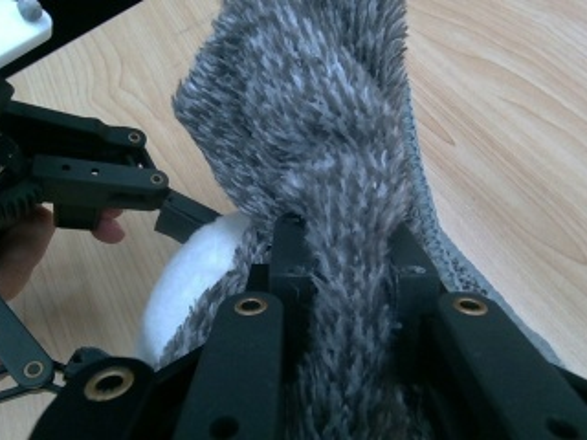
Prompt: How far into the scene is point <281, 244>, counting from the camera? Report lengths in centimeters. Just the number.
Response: 8.4

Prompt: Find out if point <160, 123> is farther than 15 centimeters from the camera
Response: yes

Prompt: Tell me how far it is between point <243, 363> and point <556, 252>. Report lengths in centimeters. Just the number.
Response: 21.1

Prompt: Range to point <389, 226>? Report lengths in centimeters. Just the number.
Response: 8.2

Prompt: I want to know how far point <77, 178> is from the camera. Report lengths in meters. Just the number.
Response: 0.153

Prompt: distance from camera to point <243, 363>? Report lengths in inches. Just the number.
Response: 2.3

